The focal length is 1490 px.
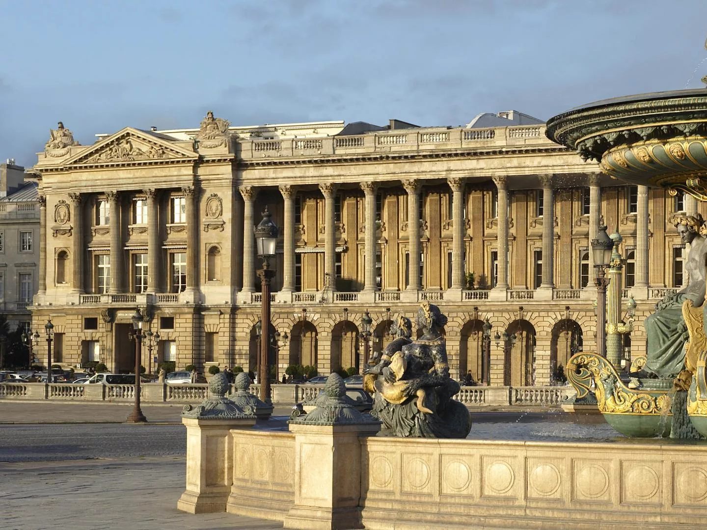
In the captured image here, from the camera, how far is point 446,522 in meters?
14.8

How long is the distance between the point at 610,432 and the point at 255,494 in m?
5.71

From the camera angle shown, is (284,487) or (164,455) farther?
(164,455)

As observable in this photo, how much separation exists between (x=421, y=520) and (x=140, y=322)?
4121 centimetres

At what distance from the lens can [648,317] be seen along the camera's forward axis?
61.0 feet

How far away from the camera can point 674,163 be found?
17.7m

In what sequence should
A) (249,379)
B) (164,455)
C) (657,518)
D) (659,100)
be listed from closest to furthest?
(657,518) → (659,100) → (249,379) → (164,455)

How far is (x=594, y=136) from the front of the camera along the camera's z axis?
60.2 feet

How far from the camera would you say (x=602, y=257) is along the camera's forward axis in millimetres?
34594

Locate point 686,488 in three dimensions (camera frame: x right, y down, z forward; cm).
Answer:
(317, 212, 1416)

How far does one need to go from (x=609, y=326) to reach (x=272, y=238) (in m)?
8.75

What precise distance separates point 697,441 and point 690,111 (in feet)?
12.4

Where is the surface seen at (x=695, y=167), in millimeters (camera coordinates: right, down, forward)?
(4060, -1161, 17672)

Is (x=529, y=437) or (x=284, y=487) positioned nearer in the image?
(x=284, y=487)

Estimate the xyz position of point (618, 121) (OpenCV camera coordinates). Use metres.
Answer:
(3.15, -1.71, 17.72)

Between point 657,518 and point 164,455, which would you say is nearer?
point 657,518

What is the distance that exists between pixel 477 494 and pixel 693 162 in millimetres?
5229

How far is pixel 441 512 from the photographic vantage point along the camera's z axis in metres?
14.9

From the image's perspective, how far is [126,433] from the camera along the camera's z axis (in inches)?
1604

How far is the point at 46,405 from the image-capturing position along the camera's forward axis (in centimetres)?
6109

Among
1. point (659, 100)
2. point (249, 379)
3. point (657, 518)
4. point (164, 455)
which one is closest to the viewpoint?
point (657, 518)

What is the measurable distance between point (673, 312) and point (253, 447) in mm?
5594

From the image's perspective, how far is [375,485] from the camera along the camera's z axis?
15.5 metres
